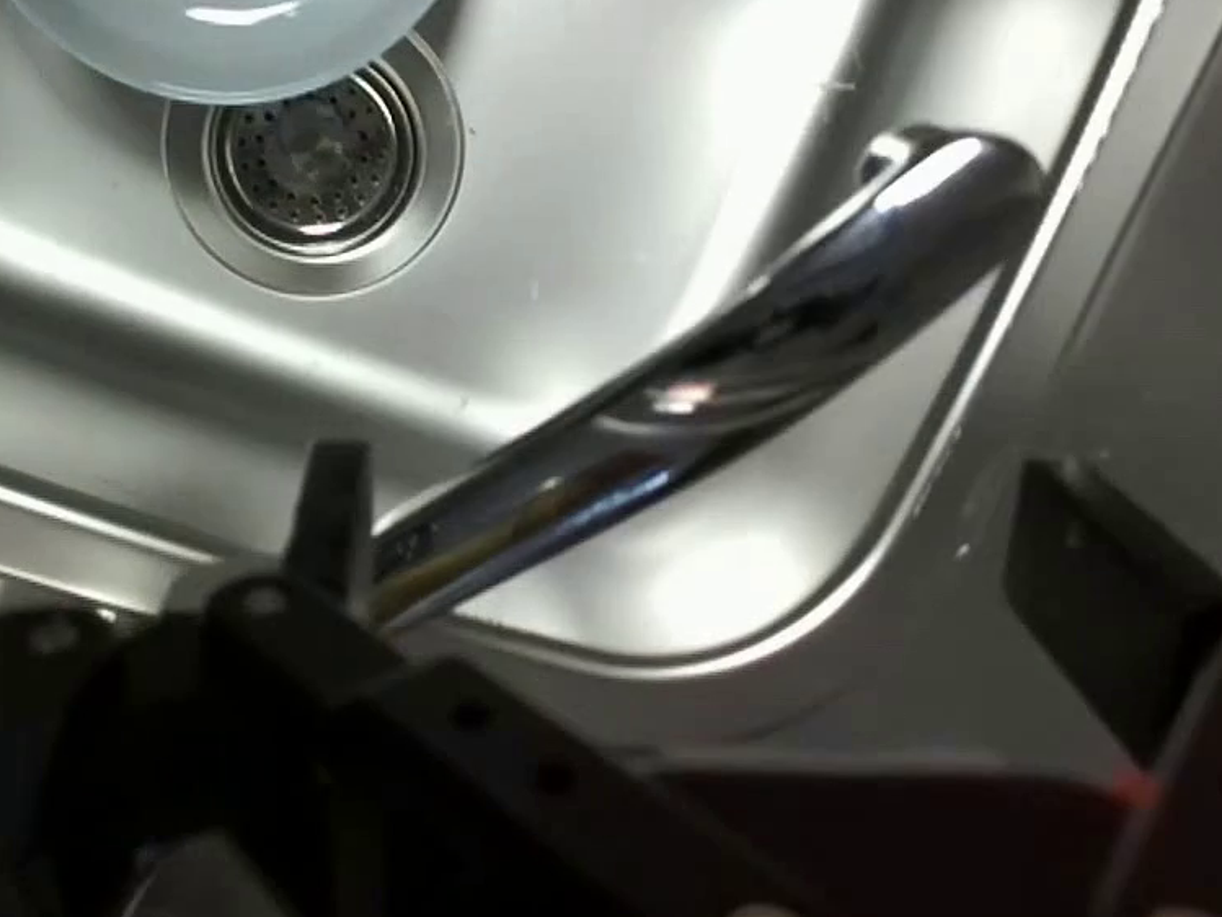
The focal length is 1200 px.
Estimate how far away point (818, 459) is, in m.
0.435
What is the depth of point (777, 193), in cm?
50.4
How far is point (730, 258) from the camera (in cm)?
50.9
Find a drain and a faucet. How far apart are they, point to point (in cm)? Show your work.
Drain: at (314, 177), depth: about 48.6 cm
Faucet: at (589, 482), depth: about 18.5 cm
Gap across the image: about 12.4 cm
Depth gap = 48.6 - 18.5 = 30.1 cm
Distance = sqrt(gap across the image^2 + depth gap^2) = sqrt(12.4^2 + 30.1^2) = 32.6 cm
